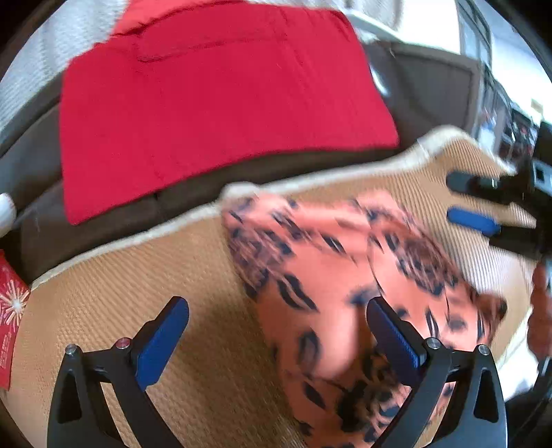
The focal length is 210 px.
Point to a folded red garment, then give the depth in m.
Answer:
(213, 113), 0.393 m

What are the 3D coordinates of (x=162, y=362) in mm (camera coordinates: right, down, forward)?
(-51, 60, 70)

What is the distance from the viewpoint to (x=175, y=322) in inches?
3.55

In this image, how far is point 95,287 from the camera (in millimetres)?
226

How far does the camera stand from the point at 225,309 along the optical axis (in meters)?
0.214

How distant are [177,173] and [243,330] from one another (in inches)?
13.29

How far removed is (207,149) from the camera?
0.406 metres

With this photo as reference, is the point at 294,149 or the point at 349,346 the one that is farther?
the point at 294,149

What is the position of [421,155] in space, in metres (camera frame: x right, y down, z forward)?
(0.414, -0.203, 0.485)

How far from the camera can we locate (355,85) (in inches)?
18.82

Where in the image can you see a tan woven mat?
(137, 276)

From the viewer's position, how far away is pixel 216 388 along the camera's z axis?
148mm

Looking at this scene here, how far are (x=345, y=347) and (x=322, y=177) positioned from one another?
377mm

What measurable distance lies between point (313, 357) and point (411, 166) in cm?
56.2

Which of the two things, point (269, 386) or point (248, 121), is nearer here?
point (269, 386)

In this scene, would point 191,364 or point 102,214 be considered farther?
point 102,214

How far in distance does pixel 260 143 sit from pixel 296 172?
0.106 meters

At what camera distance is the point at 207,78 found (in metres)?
0.374

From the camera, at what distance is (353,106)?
0.484m

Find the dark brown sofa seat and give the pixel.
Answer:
(432, 86)
